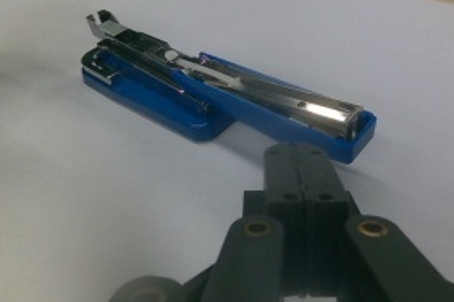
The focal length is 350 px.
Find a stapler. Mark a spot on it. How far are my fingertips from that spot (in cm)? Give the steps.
Where the fingertips would meet: pixel (289, 170), depth ≈ 11.2 cm
Stapler: pixel (196, 92), depth ≈ 19.6 cm
Forward = object depth - fingertip depth = 19.6 - 11.2 = 8.4 cm
Right of the fingertips ≈ -4.5 cm
Down from the fingertips ≈ -3.8 cm
Straight-line distance = √(forward² + right² + down²) = √(8.4² + (-4.5)² + (-3.8)²) = 10.3 cm
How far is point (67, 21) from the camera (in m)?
0.339
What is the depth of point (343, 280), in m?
0.073
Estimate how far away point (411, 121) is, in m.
0.197
